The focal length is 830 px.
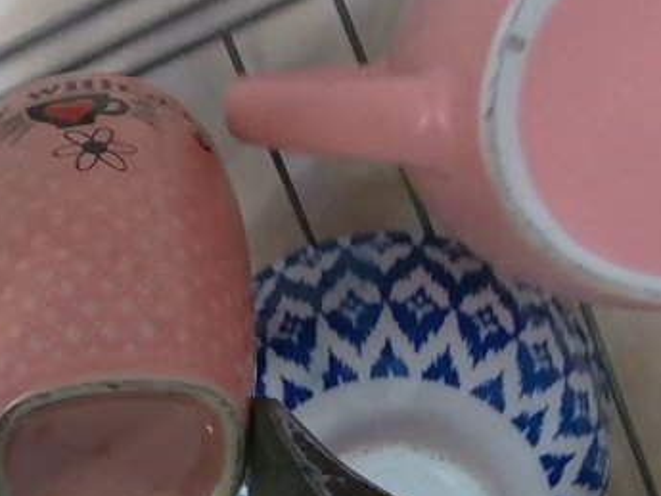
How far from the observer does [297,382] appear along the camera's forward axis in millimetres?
198

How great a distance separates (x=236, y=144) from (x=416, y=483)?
11.5 cm

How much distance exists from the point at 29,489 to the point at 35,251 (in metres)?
0.039

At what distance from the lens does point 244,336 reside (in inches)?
5.61

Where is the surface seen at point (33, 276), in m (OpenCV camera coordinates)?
(-0.049, 0.005, 0.130)

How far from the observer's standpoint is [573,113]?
12.5 centimetres

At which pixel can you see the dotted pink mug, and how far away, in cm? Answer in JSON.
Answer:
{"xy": [98, 292], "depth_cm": 12.9}

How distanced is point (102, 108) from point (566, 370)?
0.125 meters

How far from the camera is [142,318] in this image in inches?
5.07

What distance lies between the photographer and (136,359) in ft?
0.409

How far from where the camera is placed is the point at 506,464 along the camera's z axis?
0.195 m

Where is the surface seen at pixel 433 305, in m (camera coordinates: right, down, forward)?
(0.023, 0.014, 0.204)

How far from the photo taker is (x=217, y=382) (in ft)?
0.426

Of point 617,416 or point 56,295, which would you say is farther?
point 617,416

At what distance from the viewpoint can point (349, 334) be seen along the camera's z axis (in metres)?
0.200

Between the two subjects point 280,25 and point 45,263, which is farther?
point 280,25

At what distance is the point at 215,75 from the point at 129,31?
2.9 cm

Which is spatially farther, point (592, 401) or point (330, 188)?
point (330, 188)
